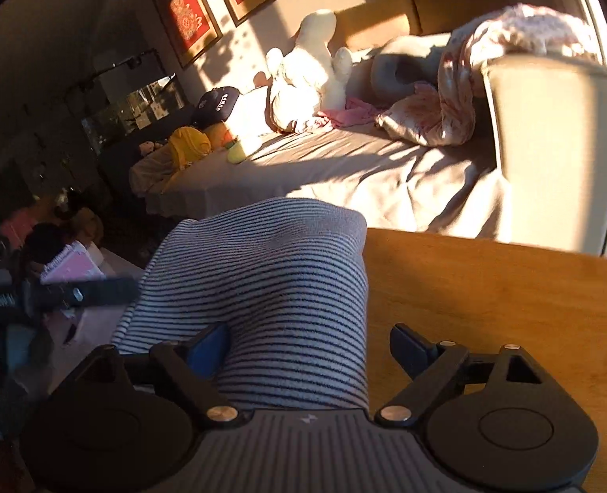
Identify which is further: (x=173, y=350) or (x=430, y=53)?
(x=430, y=53)

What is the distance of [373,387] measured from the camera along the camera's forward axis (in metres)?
0.152

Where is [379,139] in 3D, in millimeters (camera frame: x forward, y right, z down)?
(742, 203, -289)

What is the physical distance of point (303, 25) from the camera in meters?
1.066

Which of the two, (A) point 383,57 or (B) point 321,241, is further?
(A) point 383,57

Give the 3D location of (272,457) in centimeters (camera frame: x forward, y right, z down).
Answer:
(4.3, -0.6, 3.8)

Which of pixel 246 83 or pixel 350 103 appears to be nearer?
pixel 350 103

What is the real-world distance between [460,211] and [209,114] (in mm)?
1698

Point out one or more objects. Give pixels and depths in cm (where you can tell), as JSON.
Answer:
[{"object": "white plush toy", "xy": [306, 69], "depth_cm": 107.7}, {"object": "crumpled pink blanket", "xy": [443, 109], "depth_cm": 49.1}, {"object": "striped garment", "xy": [266, 290]}, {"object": "dark cap", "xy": [216, 102], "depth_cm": 167.6}, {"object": "sunlit bed", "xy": [345, 175], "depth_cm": 67.4}, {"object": "wooden worktop", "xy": [503, 305], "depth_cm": 15.7}]

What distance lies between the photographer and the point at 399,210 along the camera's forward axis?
0.585 meters

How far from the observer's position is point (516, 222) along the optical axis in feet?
1.408

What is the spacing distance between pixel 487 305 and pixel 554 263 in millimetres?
70

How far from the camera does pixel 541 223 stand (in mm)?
396

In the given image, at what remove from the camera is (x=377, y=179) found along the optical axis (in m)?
0.604

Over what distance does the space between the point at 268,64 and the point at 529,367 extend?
1573mm

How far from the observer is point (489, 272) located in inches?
7.24

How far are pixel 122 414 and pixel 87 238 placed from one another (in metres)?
2.618

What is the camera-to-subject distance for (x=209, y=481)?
36 millimetres
